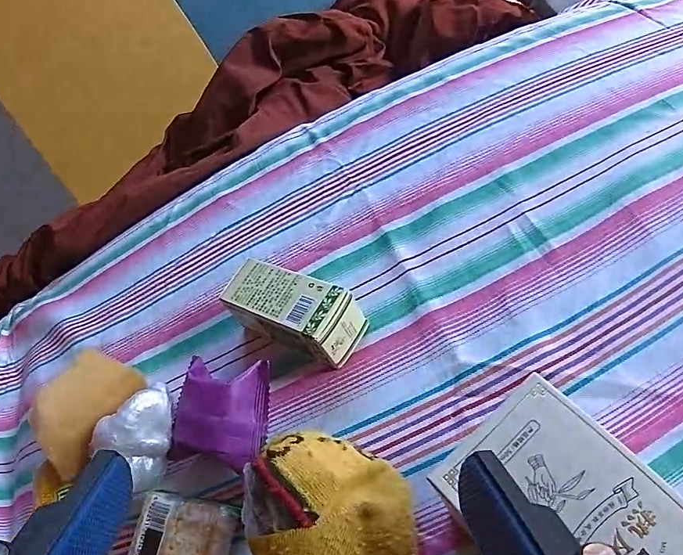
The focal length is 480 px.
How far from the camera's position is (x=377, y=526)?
0.153 meters

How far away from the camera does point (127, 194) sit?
0.404 m

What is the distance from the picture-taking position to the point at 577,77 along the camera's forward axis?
305 mm

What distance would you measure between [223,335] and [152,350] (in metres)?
0.054

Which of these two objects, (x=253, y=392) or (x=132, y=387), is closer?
(x=253, y=392)

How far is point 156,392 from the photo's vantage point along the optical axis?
0.210 metres

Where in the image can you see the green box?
[297,309]

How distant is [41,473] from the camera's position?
22.9cm

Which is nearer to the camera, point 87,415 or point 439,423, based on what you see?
point 439,423

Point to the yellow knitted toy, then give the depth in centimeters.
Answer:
(344,539), 14.9 centimeters

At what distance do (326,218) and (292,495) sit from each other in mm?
188

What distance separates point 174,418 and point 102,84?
0.748 meters

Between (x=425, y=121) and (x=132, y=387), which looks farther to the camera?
(x=425, y=121)

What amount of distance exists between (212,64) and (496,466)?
2.735ft

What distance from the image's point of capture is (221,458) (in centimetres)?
19.8

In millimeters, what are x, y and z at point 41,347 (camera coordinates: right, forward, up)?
(-247, 338, -54)

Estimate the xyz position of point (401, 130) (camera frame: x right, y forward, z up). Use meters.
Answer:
(0.044, 0.333, 0.106)

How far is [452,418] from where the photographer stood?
0.655ft

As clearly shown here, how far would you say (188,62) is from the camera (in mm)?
757
